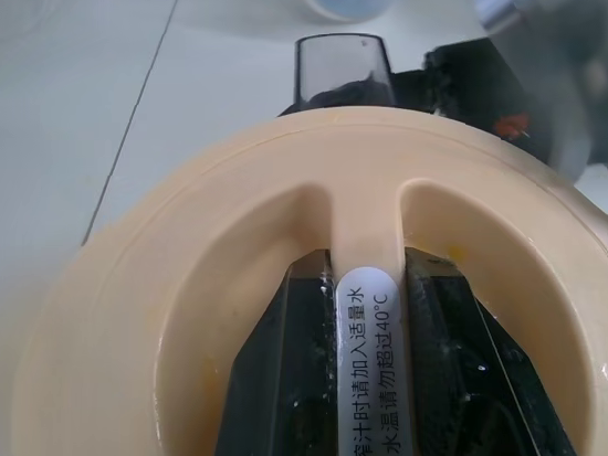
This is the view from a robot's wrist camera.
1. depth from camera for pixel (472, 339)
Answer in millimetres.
64 millimetres.
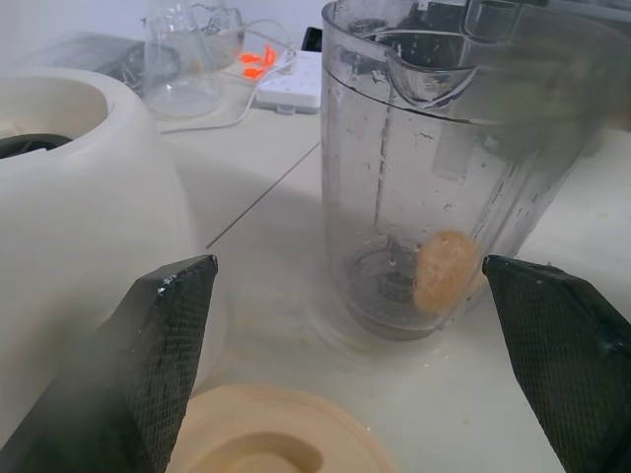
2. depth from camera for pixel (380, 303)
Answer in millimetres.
219 millimetres.
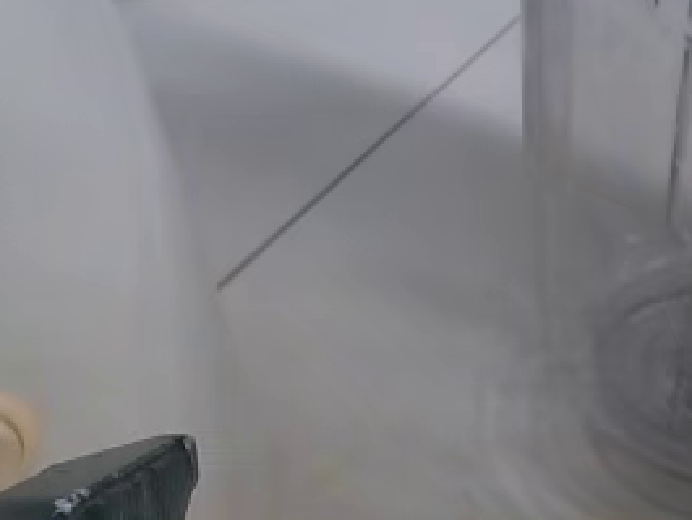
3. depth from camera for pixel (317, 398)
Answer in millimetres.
275 millimetres.
